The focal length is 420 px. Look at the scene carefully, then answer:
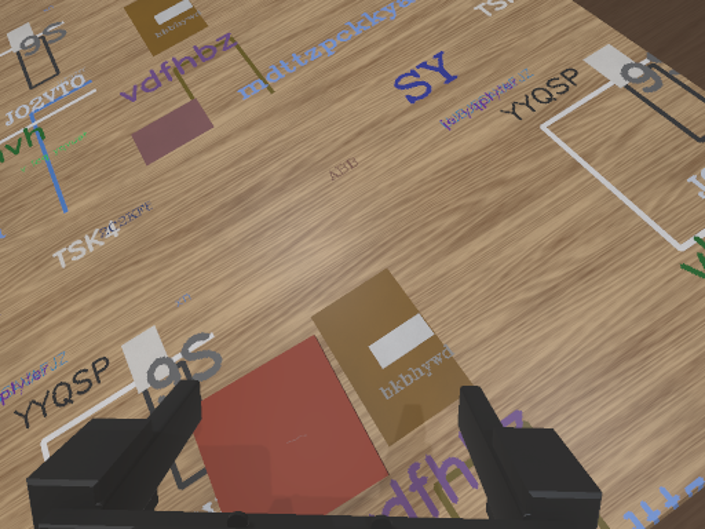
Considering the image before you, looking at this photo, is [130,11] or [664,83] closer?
[664,83]

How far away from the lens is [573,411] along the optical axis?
0.724 feet

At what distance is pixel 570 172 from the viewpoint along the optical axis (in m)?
0.274

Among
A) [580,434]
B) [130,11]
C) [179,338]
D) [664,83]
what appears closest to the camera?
[580,434]

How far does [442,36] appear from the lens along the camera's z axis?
338mm

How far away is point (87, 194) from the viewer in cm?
32.6

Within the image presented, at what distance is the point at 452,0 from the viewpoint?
0.352 metres

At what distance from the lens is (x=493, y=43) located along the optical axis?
327 mm

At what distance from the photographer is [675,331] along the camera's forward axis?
229 mm

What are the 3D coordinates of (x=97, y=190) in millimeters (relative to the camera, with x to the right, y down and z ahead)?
(-196, -57, 326)

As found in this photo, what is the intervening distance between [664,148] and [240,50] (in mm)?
329

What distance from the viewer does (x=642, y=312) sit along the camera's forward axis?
0.235 metres

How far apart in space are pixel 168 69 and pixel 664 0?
1517 millimetres

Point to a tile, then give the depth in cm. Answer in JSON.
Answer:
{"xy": [287, 438], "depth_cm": 22.9}

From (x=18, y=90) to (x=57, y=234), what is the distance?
6.94 inches

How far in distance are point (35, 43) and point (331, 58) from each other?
0.300 metres

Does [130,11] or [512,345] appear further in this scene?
[130,11]

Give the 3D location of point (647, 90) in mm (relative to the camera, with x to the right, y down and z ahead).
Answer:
(202, -119, 291)
